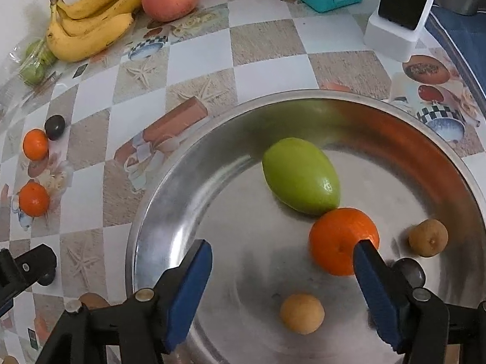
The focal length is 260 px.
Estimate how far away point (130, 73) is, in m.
0.23
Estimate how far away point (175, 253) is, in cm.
16.0
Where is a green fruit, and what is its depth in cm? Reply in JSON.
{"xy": [301, 180], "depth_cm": 14.6}
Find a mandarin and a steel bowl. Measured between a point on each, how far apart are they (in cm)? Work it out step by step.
Mandarin: at (343, 239), depth ≈ 13.0 cm
Steel bowl: at (442, 157), depth ≈ 14.5 cm
Gap in the image plane ≈ 8.6 cm
Depth gap = 14.5 - 13.0 = 1.5 cm
Total distance = √(gap in the image plane² + depth gap²) = √(8.6² + 1.5²) = 8.7 cm
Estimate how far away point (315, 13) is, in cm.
23.7
